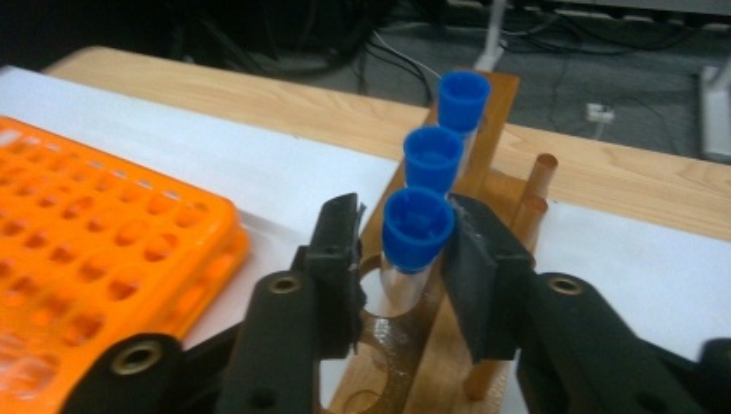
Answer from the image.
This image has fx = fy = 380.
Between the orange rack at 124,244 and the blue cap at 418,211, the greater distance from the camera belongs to the orange rack.
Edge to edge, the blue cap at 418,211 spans 14 mm.
